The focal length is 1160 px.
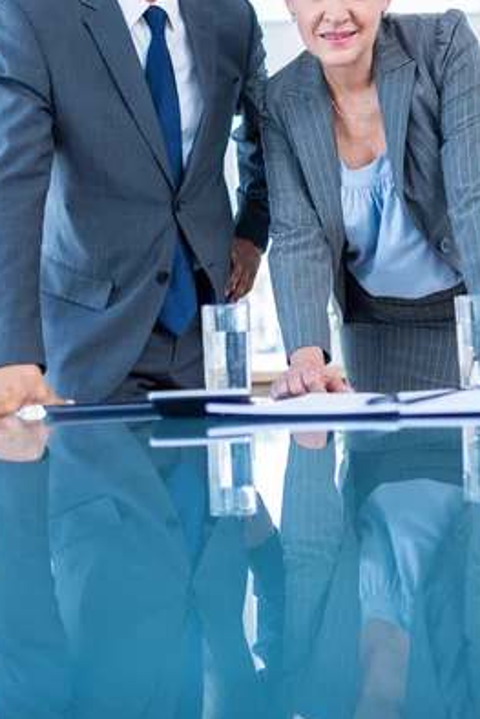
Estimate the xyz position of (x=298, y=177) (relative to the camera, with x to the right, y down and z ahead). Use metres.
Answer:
(0.09, -0.29, 1.86)

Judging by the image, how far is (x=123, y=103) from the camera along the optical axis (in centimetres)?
185

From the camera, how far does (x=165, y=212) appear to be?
183cm

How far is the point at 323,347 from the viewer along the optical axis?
68.9 inches

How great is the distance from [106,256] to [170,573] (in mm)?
1422

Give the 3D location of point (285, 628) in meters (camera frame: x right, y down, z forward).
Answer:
(0.01, 0.08, 0.35)

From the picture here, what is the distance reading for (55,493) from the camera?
2.29ft

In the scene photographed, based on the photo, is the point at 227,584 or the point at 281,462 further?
the point at 281,462

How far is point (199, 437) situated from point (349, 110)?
947 millimetres

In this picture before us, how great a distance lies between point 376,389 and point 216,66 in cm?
64

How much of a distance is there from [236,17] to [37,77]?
0.45m

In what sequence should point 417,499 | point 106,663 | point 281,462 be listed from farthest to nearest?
point 281,462, point 417,499, point 106,663

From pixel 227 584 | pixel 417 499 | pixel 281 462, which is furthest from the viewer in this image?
pixel 281 462

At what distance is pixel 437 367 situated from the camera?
2011 mm

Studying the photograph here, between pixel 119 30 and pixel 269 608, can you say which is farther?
pixel 119 30

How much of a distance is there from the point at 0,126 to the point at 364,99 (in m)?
0.58

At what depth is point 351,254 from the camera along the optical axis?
75.2 inches

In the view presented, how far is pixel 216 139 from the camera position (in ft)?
6.39

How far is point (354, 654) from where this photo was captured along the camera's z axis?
32cm

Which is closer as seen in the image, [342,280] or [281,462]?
[281,462]

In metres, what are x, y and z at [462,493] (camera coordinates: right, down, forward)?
(0.12, 0.07, 0.61)

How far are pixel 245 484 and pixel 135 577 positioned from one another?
0.95ft

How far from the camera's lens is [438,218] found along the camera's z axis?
6.02 feet
